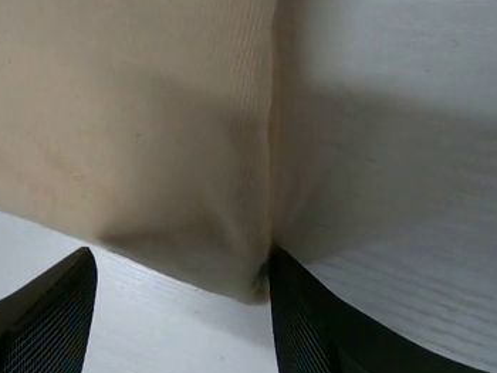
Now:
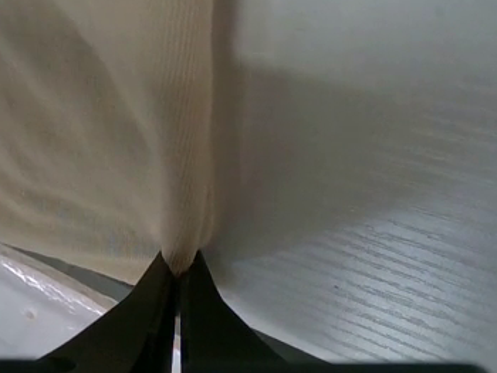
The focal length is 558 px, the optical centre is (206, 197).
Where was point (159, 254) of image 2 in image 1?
on the gripper
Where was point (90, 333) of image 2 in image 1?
on the gripper
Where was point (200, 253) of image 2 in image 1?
on the gripper
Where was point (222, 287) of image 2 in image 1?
on the gripper
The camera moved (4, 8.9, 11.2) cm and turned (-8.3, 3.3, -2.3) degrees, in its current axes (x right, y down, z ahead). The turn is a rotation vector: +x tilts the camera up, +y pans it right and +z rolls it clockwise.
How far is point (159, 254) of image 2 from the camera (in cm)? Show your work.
In image 1: it moves with the camera, so can't triangulate
Depth ≈ 13.8 cm
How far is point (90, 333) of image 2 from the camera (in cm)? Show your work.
In image 1: it moves with the camera, so can't triangulate
Depth ≈ 8.8 cm
